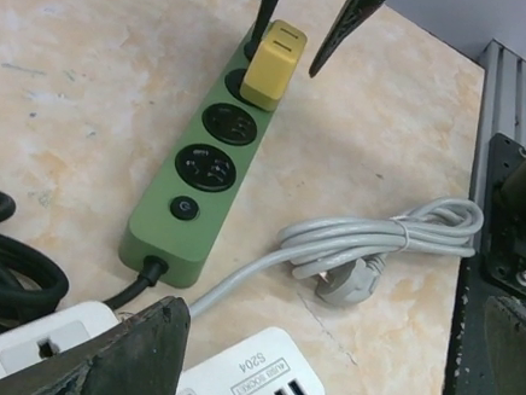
### If the green power strip were shoved straight away from the yellow plug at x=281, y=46, which way would it slide in the camera's view, left or right?
left

### If I push the green power strip from its left side, will it move away from the centre or toward the centre of the photo?
toward the centre

